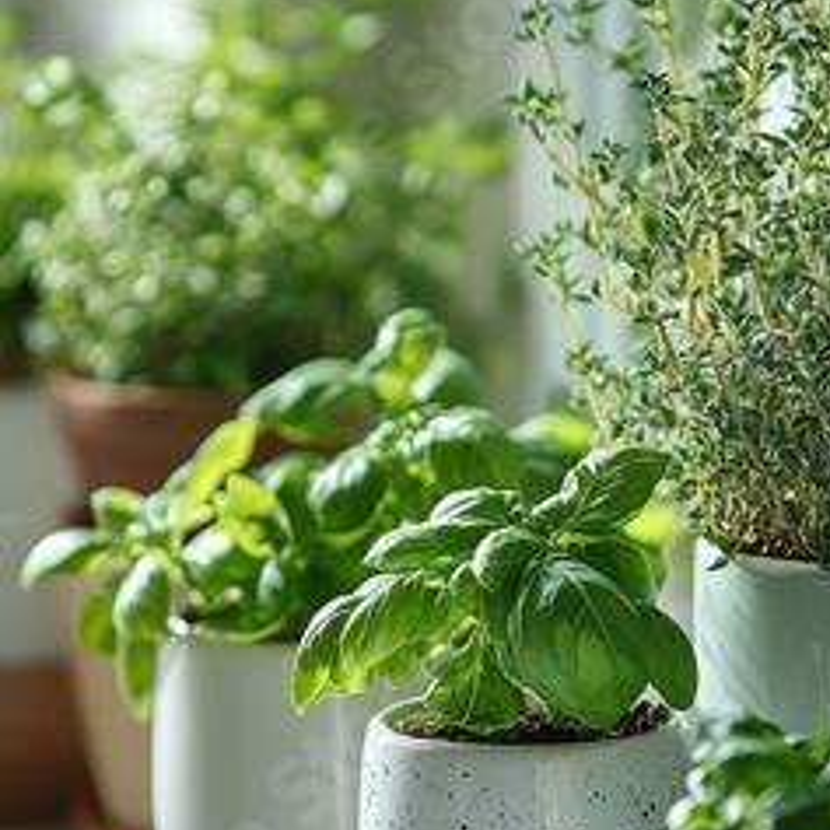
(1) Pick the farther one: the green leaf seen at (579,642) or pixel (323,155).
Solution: pixel (323,155)
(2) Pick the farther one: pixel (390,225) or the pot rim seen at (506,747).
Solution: pixel (390,225)
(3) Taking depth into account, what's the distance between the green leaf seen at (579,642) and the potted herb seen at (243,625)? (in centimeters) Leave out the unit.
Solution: 23.3
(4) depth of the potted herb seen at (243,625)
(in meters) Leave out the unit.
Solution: 1.482
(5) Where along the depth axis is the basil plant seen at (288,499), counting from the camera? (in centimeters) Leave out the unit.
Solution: 147.3
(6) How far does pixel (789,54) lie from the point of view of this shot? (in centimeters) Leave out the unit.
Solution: 130.8
